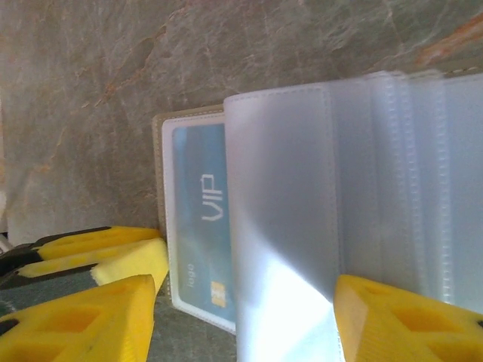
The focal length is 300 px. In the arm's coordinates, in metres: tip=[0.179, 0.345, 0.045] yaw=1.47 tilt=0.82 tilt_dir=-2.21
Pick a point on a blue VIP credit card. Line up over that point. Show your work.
Blue VIP credit card: at (201, 225)
Going straight down, the gripper lands at: (266, 279)
Offset right in the image: about -0.042 m
Offset up in the image: about 0.011 m
Image right, in the arm's axes = (cos(yaw), sin(yaw)) = (cos(1.47), sin(1.47)) = (0.101, 0.995)
Image up, in the arm's axes = (-sin(yaw), cos(yaw)) = (-0.995, 0.101)
Move = offset right * image right + offset up * image up = -0.042 * (0.101, 0.995) + 0.011 * (-0.995, 0.101) = (-0.015, -0.041) m
Target = tip + move = (0.179, 0.345) + (-0.015, -0.041) = (0.164, 0.304) m
Distance to move = sqrt((-0.015)^2 + (-0.041)^2) = 0.044 m
Lined up before moving (within 0.02 m)? 0.044 >= 0.02, so no
